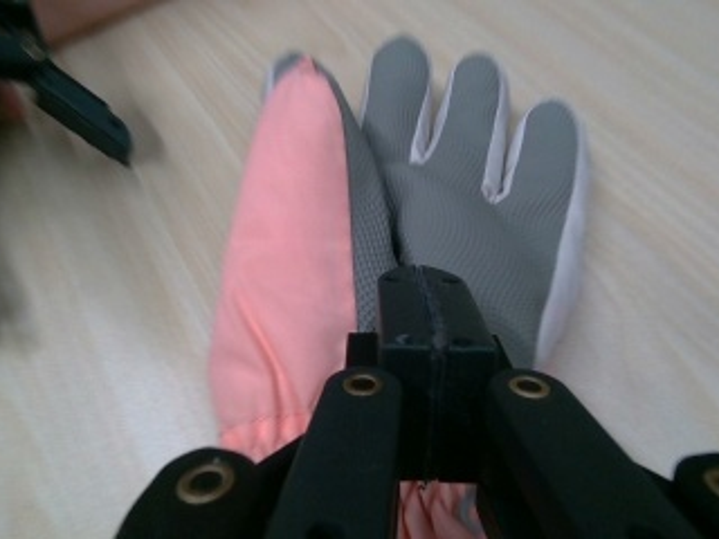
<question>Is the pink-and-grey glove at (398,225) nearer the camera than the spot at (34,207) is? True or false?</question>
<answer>True</answer>
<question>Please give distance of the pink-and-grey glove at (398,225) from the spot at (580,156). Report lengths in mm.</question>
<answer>Around 71 mm</answer>
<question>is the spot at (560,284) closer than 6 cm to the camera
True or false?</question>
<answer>False</answer>
